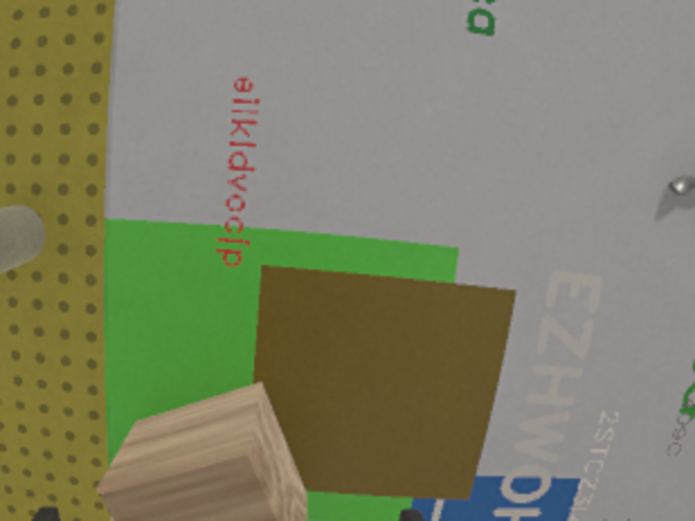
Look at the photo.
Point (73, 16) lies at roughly 72 cm from the camera.
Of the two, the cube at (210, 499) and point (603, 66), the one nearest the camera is the cube at (210, 499).
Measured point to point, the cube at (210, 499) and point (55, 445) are 88 cm apart.
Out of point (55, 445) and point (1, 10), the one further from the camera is point (55, 445).
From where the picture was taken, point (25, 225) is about 72 cm away.
